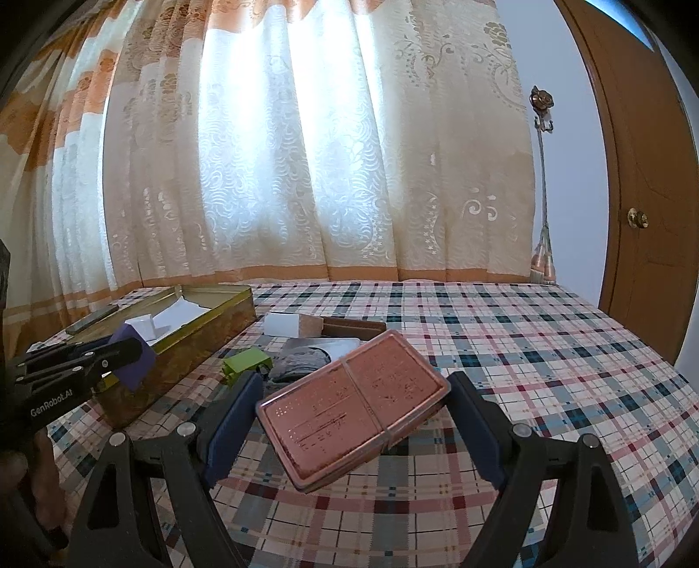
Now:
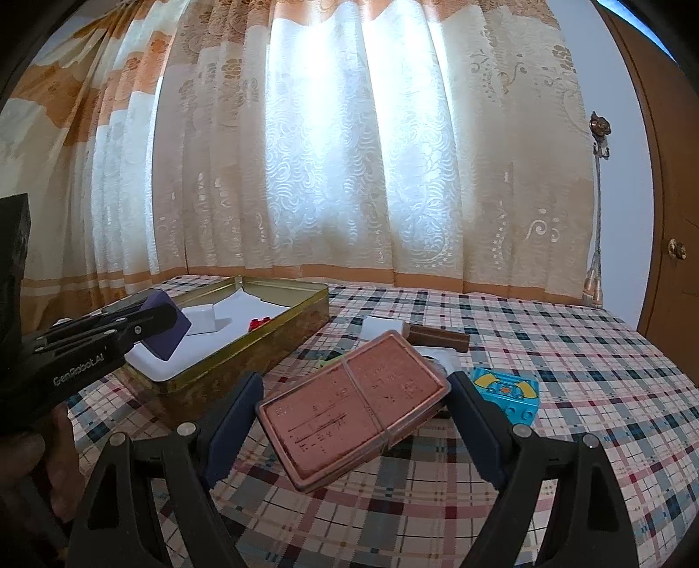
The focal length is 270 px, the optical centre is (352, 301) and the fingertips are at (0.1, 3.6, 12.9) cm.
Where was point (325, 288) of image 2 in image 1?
[247, 289]
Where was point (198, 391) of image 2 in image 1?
[124, 389]
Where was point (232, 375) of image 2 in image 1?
[154, 375]
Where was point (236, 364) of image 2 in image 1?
[157, 365]
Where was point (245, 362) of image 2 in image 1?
[166, 363]
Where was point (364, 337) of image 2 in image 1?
[280, 334]
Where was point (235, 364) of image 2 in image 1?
[157, 365]
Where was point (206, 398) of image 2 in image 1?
[133, 396]
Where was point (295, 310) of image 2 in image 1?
[213, 312]
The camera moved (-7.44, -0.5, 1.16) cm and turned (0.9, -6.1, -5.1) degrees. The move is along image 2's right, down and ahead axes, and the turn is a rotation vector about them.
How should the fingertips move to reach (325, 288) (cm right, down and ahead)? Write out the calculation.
Match in image 1: (247, 289)
Lens distortion: too large to triangulate
Estimated depth ≈ 37.6 cm
Right of the camera ≈ -3.9 cm
Down from the camera ≈ -1.7 cm
Offset = (right, down, depth) - fingertips = (-3.9, -1.7, 37.6) - (0.1, 3.6, 12.9) = (-4.0, -5.3, 24.7) cm
If I closed now, would that point be between the fingertips? no
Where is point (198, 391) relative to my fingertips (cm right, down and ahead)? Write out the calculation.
Match in image 1: (124, 389)
Lens distortion: too large to triangulate
Estimated depth ≈ 18.0 cm
Right of the camera ≈ -12.3 cm
Down from the camera ≈ 7.2 cm
Offset = (right, down, depth) - fingertips = (-12.3, 7.2, 18.0) - (0.1, 3.6, 12.9) = (-12.4, 3.6, 5.1) cm
If I closed now, would that point be between the fingertips? no
